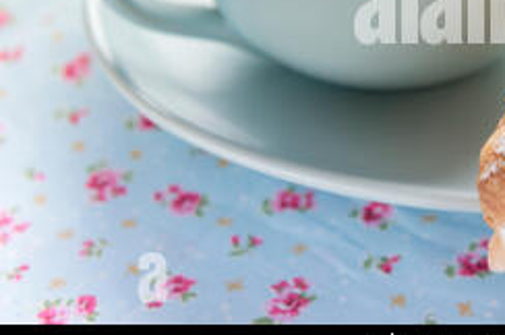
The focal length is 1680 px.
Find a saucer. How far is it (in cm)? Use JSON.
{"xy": [305, 106], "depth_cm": 42.0}
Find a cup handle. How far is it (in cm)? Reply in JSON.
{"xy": [152, 9], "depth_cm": 42.8}
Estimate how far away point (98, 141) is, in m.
0.43
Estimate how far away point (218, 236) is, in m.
0.40
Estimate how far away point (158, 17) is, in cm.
42.8
